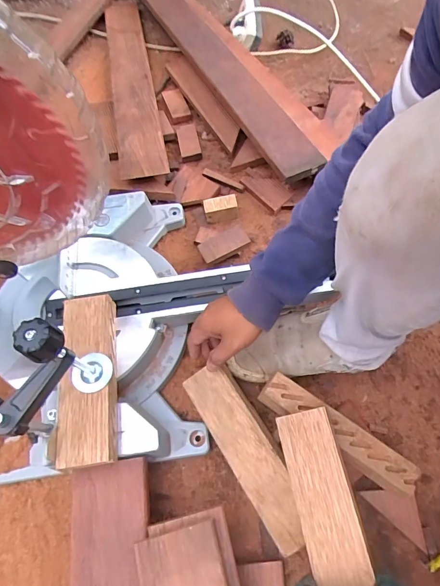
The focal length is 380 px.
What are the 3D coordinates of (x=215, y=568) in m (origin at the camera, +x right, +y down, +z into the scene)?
(-0.004, 0.289, 0.404)

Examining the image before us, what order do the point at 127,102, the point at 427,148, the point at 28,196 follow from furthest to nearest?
the point at 127,102 > the point at 28,196 > the point at 427,148

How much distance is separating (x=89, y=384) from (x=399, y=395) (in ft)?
1.477

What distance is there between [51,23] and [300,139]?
73.2 cm

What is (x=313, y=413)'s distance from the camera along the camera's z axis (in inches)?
17.59

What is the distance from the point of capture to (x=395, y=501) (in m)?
0.503

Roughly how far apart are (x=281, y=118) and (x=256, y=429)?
0.556m

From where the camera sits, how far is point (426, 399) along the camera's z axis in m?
0.573

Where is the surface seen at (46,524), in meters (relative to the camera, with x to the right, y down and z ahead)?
(-0.224, 0.301, 0.508)

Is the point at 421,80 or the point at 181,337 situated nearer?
the point at 421,80

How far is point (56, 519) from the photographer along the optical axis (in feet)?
1.672

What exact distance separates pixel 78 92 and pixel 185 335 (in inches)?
15.09

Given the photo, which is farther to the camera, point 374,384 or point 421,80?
point 374,384

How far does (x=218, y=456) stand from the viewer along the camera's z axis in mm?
540

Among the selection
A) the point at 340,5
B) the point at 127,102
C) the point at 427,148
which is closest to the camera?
the point at 427,148

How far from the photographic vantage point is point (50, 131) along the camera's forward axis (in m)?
0.289

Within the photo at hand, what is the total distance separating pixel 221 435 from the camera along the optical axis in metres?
0.511

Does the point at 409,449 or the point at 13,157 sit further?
the point at 409,449

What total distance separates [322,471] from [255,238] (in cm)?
41.3

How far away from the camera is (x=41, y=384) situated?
1.305ft

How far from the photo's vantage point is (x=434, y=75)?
0.834ft

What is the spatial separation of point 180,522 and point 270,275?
0.981 ft

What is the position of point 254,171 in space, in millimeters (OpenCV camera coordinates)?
(69, -240, 742)
